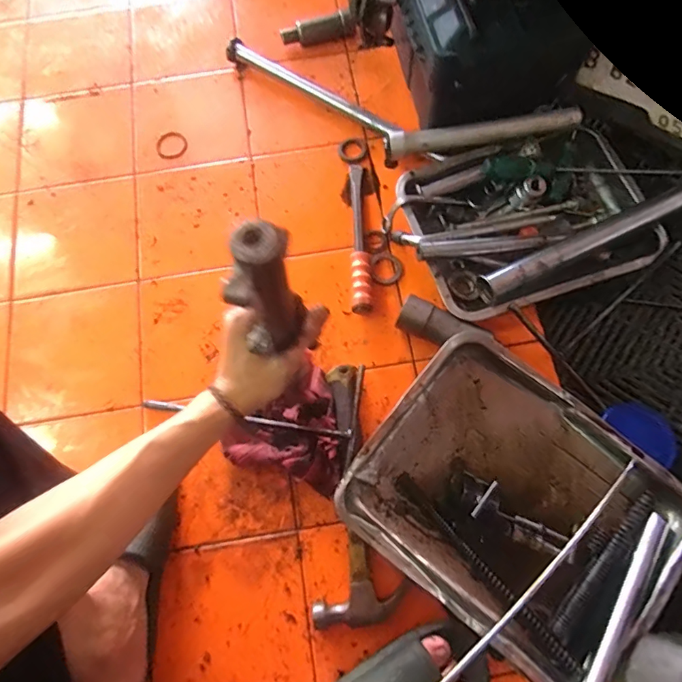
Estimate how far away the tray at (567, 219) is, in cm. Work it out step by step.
Opposite edges: (417, 252), (637, 182)
Real size ≈ 35.2 cm
Size in the image = √((637 - 417)² + (252 - 182)²) = 231 px
Focal length ≈ 450 px
Distance from the camera = focal length × real size / size in the image = 450 × 35.2 / 231 = 68.6 cm
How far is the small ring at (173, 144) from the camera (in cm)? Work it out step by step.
Opposite edges: (155, 145), (188, 145)
Real size ≈ 5.7 cm
Size in the image = 188 - 155 = 33 px
Distance from the camera = focal length × real size / size in the image = 450 × 5.7 / 33 = 77.7 cm
